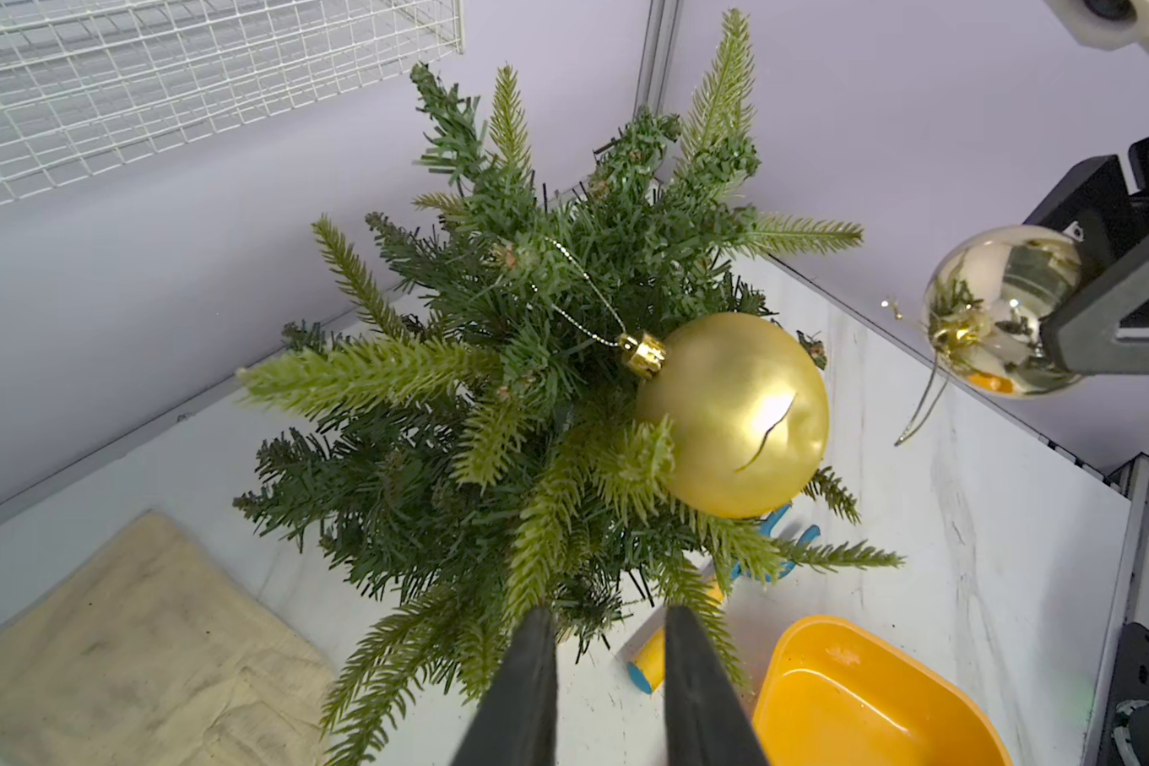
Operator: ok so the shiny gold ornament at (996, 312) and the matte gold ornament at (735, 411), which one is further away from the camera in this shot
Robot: the shiny gold ornament
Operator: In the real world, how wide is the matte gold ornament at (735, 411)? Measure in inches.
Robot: approximately 1.8 in
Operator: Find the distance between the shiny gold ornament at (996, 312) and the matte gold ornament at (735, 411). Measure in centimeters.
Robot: approximately 11.3 cm
